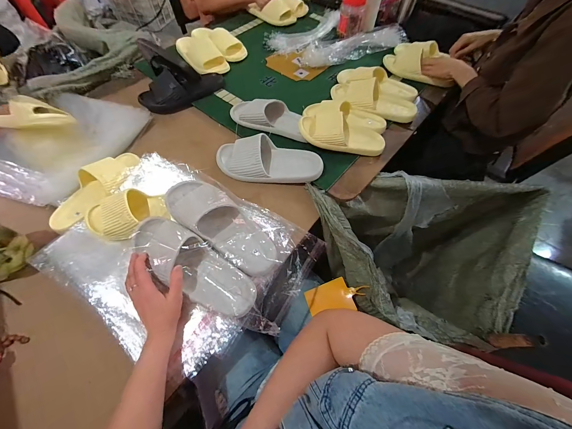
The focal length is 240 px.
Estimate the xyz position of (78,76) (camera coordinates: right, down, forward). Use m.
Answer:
(-0.688, -0.457, 0.808)

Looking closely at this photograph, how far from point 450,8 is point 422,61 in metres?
0.34

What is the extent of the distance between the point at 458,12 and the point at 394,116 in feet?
1.96

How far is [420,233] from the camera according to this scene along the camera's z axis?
93.1cm

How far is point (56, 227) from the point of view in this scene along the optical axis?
0.55m

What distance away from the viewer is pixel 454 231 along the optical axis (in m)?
0.79

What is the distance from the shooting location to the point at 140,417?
1.136 ft

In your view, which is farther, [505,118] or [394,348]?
[505,118]

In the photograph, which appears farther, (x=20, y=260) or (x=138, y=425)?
(x=20, y=260)

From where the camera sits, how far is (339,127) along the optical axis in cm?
63.8

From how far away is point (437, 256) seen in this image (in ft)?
2.89

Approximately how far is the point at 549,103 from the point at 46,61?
153.6cm

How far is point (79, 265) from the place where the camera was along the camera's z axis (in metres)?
0.50

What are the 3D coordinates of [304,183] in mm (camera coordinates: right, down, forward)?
(48, -79, 627)

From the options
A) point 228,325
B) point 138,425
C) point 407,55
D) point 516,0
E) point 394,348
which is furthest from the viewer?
point 516,0

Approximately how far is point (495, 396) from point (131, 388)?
443 millimetres

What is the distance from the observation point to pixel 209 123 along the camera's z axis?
727mm

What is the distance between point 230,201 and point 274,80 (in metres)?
0.57

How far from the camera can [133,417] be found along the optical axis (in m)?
0.34

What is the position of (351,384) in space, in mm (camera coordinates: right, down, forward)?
(69, 181, 259)

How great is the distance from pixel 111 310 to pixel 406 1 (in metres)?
1.46

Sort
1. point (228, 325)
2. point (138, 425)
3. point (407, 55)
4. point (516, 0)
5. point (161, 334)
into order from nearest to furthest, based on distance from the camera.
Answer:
point (138, 425) < point (161, 334) < point (228, 325) < point (407, 55) < point (516, 0)
